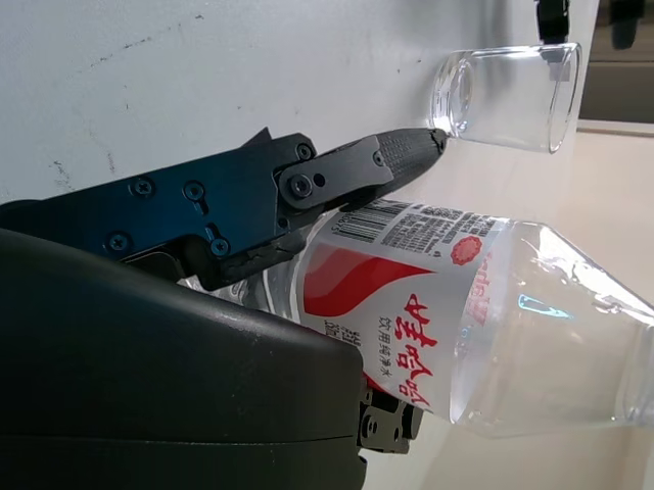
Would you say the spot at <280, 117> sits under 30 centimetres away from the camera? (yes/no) yes
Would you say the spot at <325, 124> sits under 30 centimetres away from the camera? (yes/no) yes
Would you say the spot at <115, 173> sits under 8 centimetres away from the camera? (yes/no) no
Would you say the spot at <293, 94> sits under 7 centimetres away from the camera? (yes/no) no
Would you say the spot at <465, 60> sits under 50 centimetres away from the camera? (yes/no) yes
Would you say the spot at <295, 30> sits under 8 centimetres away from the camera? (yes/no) no
